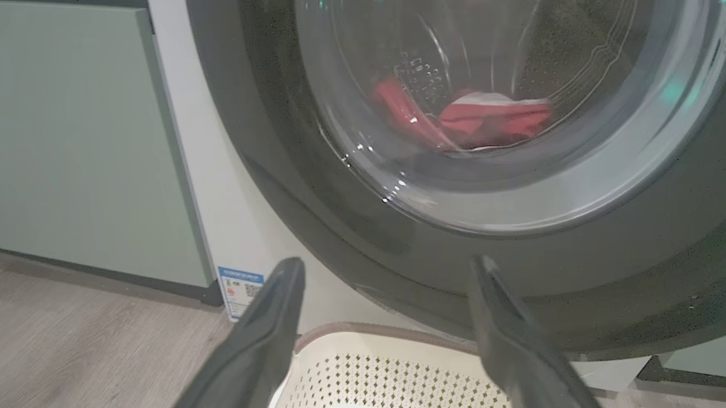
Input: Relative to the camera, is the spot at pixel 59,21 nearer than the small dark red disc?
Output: Not in the image.
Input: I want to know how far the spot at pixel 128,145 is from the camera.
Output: About 54.0 centimetres.
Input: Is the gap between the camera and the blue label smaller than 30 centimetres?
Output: Nope.
